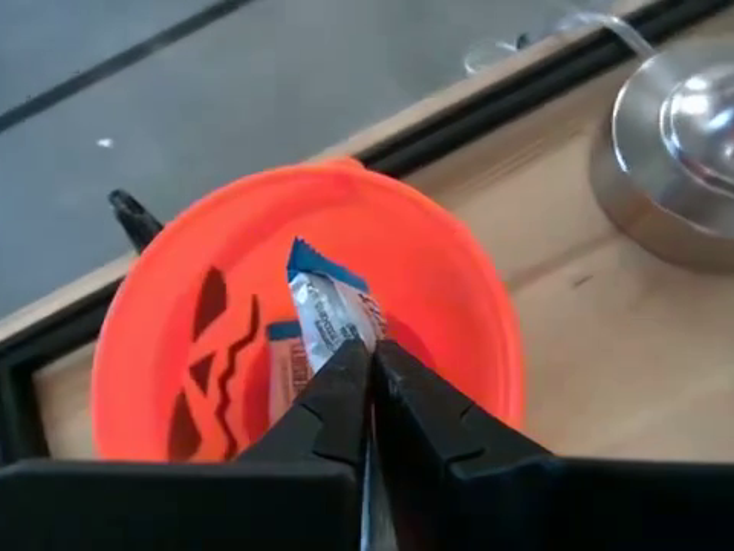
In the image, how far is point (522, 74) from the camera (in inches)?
12.57

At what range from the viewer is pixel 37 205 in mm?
1407

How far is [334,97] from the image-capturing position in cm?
139.5

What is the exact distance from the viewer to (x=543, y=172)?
307 mm

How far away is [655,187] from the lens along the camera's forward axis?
0.261 metres

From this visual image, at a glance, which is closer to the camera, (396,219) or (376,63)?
(396,219)

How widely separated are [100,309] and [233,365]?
0.103m

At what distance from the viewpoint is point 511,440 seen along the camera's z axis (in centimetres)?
6.5

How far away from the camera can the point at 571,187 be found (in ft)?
0.990

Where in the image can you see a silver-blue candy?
[328,306]

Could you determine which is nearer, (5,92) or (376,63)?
(376,63)

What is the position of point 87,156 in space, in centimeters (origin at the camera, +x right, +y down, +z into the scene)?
(-85.3, -36.3, 144.6)

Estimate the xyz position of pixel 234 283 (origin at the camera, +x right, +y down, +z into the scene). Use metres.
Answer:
(-0.062, 0.004, 0.227)

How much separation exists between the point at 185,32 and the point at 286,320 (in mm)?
1616

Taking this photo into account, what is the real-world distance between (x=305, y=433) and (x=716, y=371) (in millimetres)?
267

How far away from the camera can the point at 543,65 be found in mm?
320

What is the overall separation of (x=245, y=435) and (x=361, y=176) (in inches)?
5.98

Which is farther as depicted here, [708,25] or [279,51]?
[279,51]
